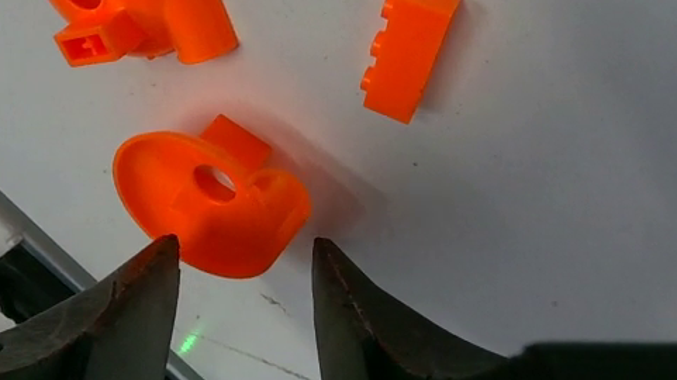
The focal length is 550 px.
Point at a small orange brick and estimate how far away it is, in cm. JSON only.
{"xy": [411, 47], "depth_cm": 9.5}
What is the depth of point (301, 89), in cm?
12.0
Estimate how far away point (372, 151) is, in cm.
12.2
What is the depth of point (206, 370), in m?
0.25
